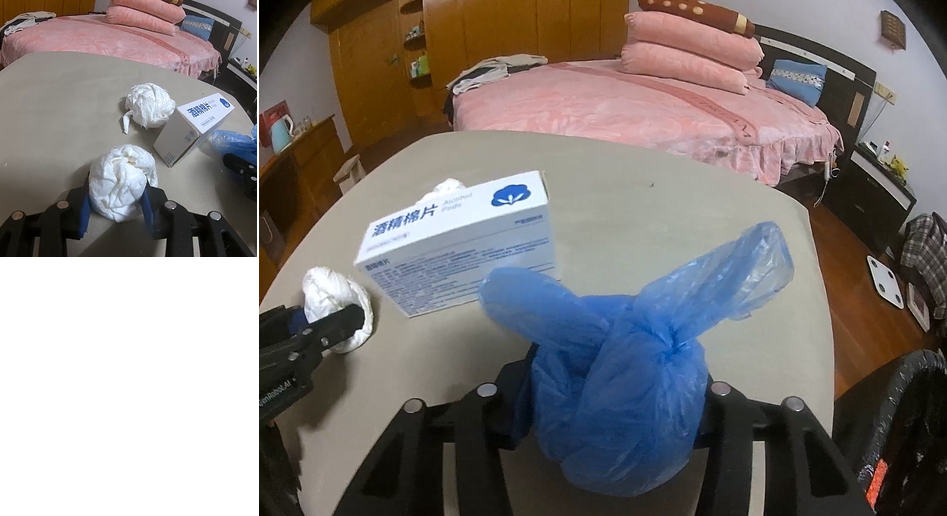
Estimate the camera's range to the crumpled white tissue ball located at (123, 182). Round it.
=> ~3 inches.
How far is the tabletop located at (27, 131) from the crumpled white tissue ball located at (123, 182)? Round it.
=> ~5 inches.
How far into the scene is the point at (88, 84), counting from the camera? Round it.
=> ~9 inches.
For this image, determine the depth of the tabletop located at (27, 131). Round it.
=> ~5 inches.
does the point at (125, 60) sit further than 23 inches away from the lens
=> No.
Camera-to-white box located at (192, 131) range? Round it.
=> ~4 inches.
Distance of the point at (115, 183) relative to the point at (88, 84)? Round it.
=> ~7 inches.
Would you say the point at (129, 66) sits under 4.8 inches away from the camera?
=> No.
